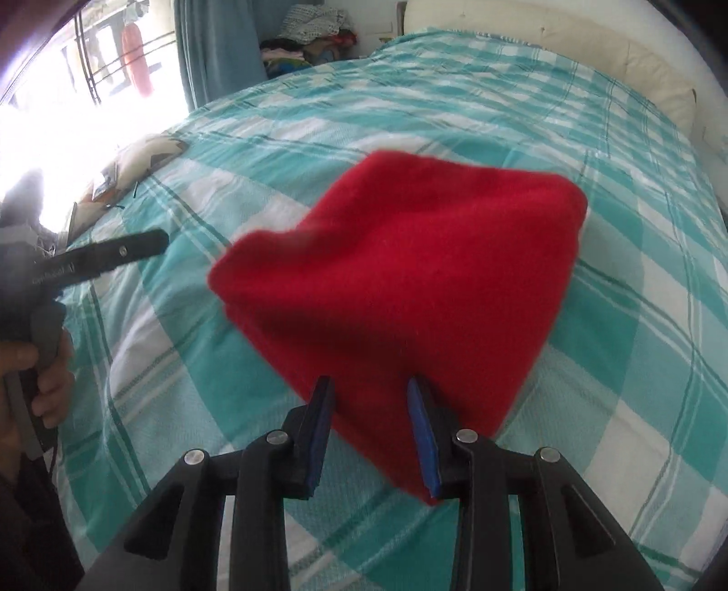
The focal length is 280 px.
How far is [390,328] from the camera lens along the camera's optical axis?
0.126 m

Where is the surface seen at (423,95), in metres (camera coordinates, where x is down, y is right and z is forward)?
(-0.488, 0.123, 0.481)

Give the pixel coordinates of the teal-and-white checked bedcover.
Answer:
[614, 318]

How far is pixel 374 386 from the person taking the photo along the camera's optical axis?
125 mm

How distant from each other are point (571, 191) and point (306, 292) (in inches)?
8.63

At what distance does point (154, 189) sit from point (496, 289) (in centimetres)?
53.0

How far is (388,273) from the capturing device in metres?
0.141

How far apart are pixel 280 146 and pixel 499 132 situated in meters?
0.322

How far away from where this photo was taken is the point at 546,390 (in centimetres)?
13.4

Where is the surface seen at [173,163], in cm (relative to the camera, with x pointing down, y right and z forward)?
(-31.5, -41.3, 42.2)

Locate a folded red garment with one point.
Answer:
(408, 272)

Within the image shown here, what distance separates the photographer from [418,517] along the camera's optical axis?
105 mm

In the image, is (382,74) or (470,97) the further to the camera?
(382,74)

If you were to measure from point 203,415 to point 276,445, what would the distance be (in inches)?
4.38

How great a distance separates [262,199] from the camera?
26.3 centimetres

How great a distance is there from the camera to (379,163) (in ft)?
0.666

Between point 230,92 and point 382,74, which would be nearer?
point 382,74

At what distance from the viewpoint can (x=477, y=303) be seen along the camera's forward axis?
12.8 cm

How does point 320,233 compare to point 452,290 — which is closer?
point 452,290
